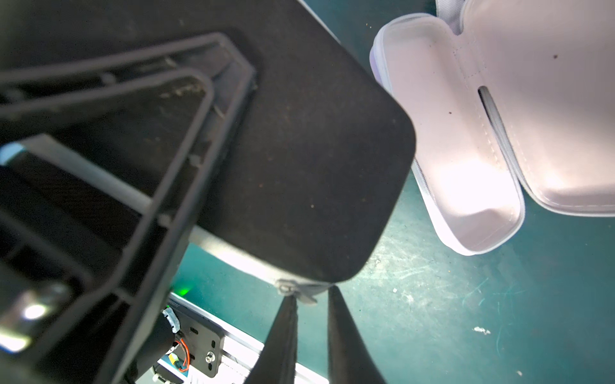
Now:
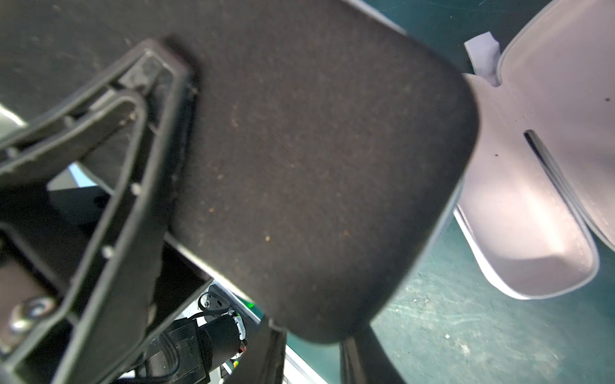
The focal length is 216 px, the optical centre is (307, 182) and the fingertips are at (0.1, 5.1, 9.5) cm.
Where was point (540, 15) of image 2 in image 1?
out of view
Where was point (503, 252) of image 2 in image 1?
[451, 210]
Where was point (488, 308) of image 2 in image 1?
[431, 260]
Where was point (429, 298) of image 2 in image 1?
[379, 258]
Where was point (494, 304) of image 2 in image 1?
[436, 256]
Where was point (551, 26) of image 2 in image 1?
out of view
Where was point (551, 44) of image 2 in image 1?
out of view
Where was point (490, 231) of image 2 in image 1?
[442, 189]
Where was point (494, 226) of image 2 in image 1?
[445, 185]
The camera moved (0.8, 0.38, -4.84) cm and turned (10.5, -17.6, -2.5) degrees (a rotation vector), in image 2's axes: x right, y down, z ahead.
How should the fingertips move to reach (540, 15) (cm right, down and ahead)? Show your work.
Match in image 1: out of view, so can't triangulate
Depth by eye ≈ 17.0 cm
Right of the camera ≈ 18.5 cm
Down from the camera ≈ -12.3 cm
Offset = (right, down, depth) − fingertips = (18.5, -12.3, 17.0) − (0.1, 5.1, 9.5) = (18.4, -17.4, 7.5) cm
Is that point where the fingertips would close? no
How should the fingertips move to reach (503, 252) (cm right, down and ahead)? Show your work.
Match in image 1: (451, 210)
Lens distortion: small
Without the rotation = (451, 210) rotated by (-10.5, 17.6, 2.5) degrees = (587, 280)
Shift in x = 587 − 503 = 84 px
Pixels from centre = 587 − 307 = 280 px
Depth = (focal length × move right − pixels from centre × move ahead) / shift = (216 × 0.8 − 280 × (-4.84)) / 84 = (172.8 − (-1355.2)) / 84 = 1528 / 84 = 18.2 cm
Right of the camera ≈ 16.6 cm
Down from the camera ≈ 5.6 cm
Offset = (right, down, depth) − fingertips = (16.6, 5.6, 18.2) − (0.1, 5.1, 9.5) = (16.5, 0.5, 8.7) cm
Is that point where the fingertips would close? no
